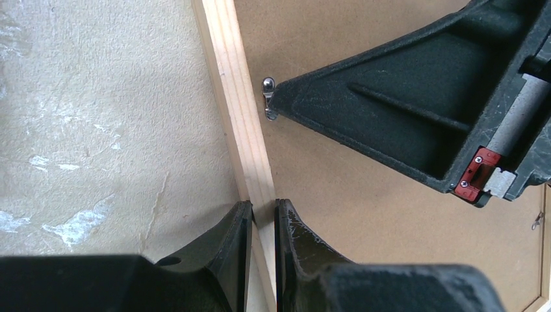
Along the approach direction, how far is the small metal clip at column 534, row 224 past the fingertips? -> 6.9 cm
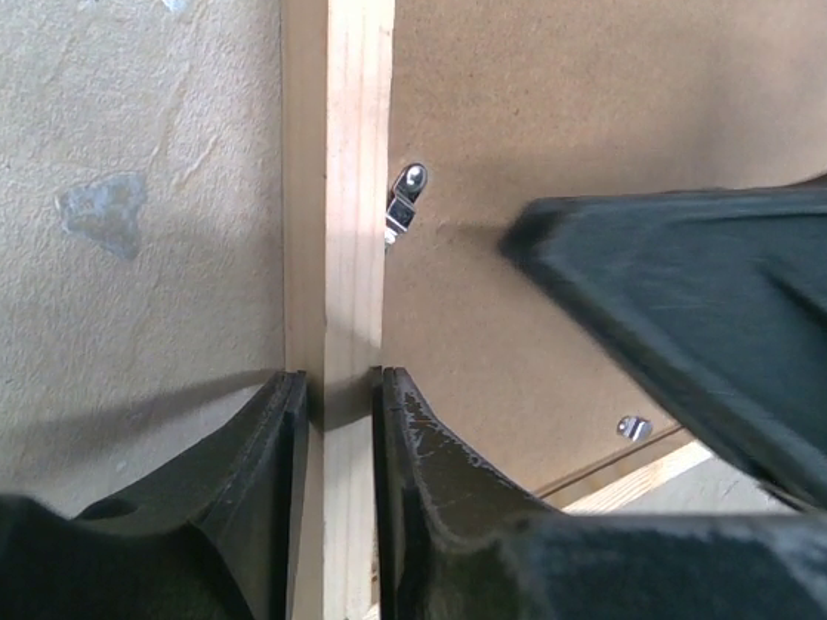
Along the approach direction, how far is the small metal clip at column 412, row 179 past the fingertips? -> 3.7 cm
